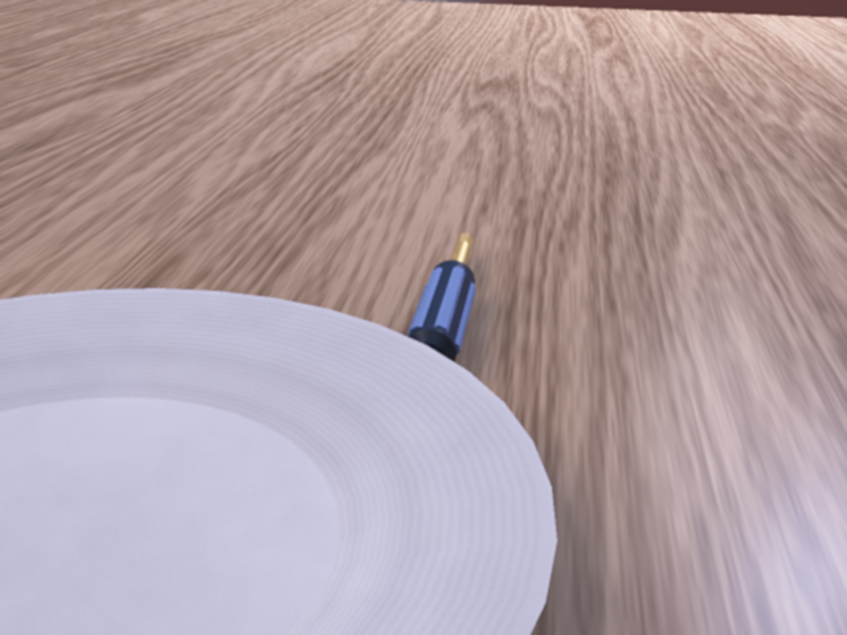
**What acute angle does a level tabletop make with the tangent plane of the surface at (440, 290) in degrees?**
7 degrees

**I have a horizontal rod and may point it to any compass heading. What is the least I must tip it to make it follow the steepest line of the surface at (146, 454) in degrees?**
0 degrees

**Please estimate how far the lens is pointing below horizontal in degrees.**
24 degrees

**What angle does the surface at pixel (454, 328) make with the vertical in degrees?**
37 degrees

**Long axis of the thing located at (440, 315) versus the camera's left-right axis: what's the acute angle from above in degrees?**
82 degrees

